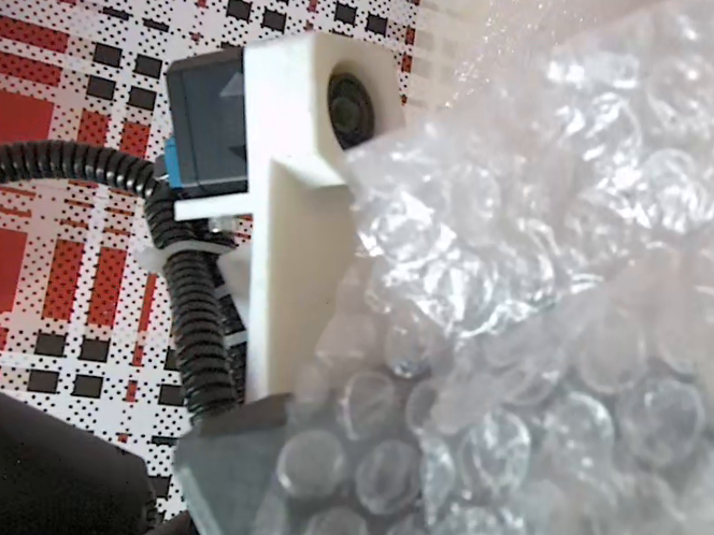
Prompt: Can you tell if point (429, 1) is closer to the camera than point (172, 144)?
Response: No.

Prompt: How far into the scene is point (311, 91), counting from the camera?
Response: ~17.3 cm.

Prompt: Give an estimate of the distance between point (429, 1) and point (244, 378).
Response: ~58.1 cm.

Prompt: Guess how far point (108, 213) is from the lens.
Response: ~76.6 cm.

Prompt: From this vantage point, how far off is point (118, 132)?
Response: ~77.8 cm.

Prompt: Who's closer to the camera, point (132, 379) or point (244, 378)?
Response: Point (244, 378).

Prompt: Estimate the real-world distance between point (118, 132) and point (311, 91).
Response: ~64.3 cm.

